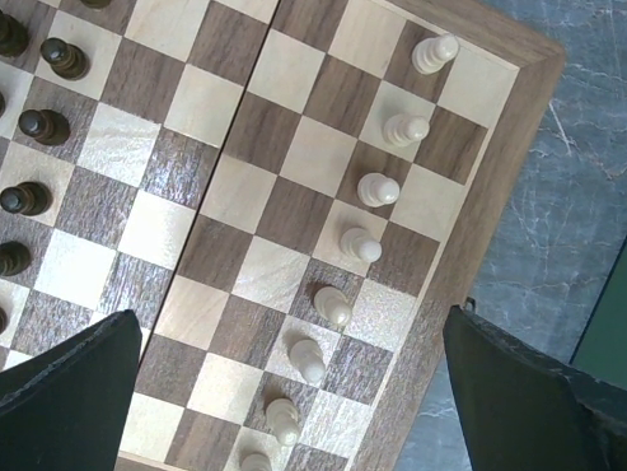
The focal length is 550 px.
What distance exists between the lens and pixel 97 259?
253 mm

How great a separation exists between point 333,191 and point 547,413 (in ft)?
0.619

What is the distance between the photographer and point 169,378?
26.4cm

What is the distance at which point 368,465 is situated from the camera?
287mm

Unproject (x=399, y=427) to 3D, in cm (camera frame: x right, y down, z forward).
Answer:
(4.5, 10.1, 28.8)

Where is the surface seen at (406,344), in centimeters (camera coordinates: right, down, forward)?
(4.8, 5.6, 28.4)

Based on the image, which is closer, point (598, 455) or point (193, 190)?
point (598, 455)

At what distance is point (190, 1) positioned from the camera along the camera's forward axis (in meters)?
0.249

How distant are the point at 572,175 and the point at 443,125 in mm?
96

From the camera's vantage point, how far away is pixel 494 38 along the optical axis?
275mm

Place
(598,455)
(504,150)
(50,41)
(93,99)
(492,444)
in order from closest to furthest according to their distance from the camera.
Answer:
(598,455), (492,444), (50,41), (93,99), (504,150)

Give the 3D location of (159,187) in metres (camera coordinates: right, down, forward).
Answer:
(-0.072, -0.022, 0.255)

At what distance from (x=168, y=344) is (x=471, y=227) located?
162 mm

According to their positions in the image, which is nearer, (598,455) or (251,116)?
(598,455)

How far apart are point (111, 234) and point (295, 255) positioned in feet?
0.286

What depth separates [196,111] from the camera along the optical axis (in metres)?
0.254

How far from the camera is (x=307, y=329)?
0.274 meters

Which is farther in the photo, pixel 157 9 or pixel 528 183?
pixel 528 183

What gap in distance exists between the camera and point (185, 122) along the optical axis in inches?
9.98

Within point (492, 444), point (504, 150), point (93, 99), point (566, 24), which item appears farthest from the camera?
point (566, 24)

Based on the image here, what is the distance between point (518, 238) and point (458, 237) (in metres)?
0.054

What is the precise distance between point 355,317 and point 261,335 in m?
0.048

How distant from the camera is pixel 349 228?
0.272 metres
